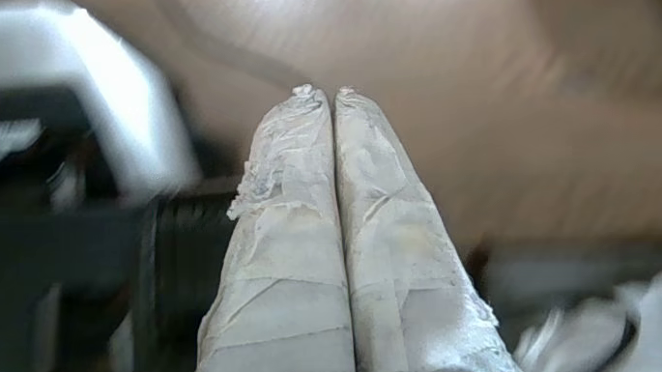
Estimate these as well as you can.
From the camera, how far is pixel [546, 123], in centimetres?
104.4 cm
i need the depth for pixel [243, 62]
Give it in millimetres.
959 mm
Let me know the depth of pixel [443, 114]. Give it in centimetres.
101.9 cm
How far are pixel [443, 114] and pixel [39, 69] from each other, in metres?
0.616 m
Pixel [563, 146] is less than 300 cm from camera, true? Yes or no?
yes
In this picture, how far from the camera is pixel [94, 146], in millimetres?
726 mm
